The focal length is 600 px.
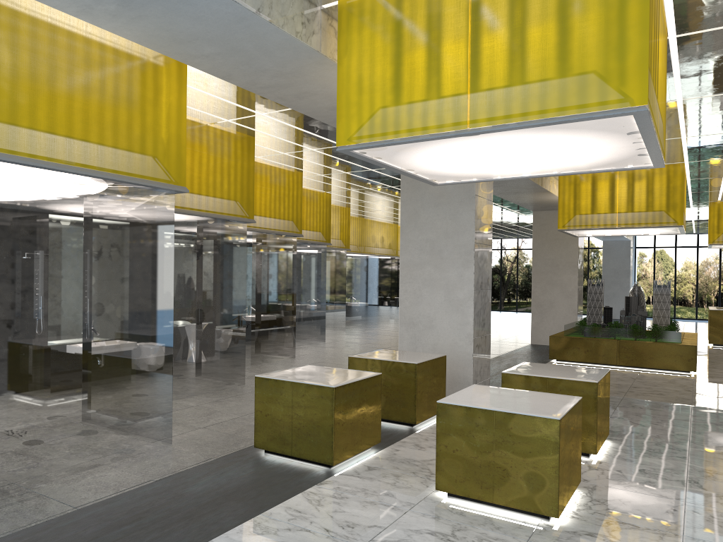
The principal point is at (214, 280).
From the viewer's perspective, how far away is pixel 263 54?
751cm

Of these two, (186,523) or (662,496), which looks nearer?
(186,523)

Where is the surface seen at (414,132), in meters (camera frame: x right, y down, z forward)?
(2.22, -1.64, 6.68)

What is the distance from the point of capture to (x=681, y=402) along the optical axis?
1300 cm

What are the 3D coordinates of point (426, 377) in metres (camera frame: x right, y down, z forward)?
(3.72, 1.73, 10.64)

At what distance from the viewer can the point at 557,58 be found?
580cm

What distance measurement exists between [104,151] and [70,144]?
0.55 metres

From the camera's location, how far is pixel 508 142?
22.4ft

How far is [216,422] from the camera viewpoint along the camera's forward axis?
1064 cm

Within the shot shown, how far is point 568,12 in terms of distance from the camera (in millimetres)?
5746

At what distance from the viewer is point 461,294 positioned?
1280 centimetres

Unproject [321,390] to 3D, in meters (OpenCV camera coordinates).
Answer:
(1.42, 1.48, 8.07)

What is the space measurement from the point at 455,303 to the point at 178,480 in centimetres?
795

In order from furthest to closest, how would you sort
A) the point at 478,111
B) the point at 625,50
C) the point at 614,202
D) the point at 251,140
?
the point at 614,202
the point at 251,140
the point at 478,111
the point at 625,50

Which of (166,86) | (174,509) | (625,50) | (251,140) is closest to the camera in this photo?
(625,50)

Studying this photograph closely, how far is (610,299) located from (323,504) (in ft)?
142

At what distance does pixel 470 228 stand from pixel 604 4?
7.47 m

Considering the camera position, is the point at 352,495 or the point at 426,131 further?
the point at 352,495

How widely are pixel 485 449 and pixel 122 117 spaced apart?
6.10 meters

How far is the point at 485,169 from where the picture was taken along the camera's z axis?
8.46 metres

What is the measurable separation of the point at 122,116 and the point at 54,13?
150cm

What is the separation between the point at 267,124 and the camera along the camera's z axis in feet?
43.0

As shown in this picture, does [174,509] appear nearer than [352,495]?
Yes
